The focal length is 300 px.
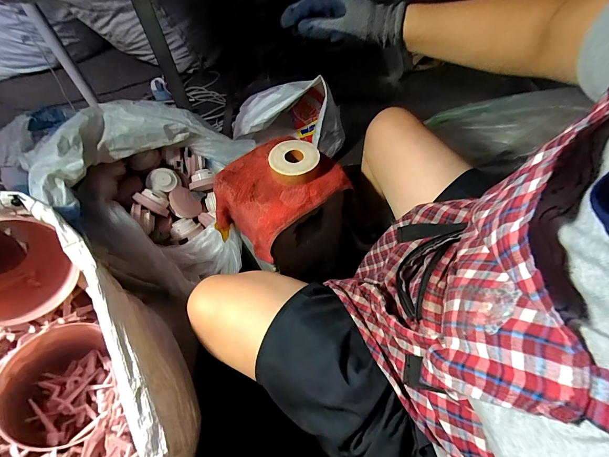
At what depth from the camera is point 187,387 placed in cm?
45.7

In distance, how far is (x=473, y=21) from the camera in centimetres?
38.5

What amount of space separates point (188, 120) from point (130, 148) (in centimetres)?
14.2

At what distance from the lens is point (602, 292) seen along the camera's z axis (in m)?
0.149

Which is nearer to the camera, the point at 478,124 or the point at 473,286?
the point at 473,286

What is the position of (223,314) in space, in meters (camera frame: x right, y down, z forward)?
(-0.113, 0.120, 0.418)

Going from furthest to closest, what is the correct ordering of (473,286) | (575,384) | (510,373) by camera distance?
(473,286)
(510,373)
(575,384)

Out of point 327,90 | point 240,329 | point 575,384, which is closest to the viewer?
point 575,384

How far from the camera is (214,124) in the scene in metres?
1.370

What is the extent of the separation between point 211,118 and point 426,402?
4.508ft

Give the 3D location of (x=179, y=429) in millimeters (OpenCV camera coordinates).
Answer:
(-148, 238, 355)

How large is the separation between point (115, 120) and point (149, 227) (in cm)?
24.0

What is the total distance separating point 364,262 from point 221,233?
336 millimetres

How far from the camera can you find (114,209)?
25.07 inches

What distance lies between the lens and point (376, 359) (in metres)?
0.370

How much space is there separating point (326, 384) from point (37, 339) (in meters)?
0.383

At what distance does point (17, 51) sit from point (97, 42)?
17.92 inches

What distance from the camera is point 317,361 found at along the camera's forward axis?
0.374 metres

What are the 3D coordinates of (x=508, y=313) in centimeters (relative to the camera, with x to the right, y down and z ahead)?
(13.1, 5.5, 19.4)

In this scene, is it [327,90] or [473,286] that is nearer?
[473,286]

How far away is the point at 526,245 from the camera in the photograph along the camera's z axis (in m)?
0.168

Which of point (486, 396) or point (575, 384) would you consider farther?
point (486, 396)

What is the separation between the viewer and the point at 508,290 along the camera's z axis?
8.21 inches
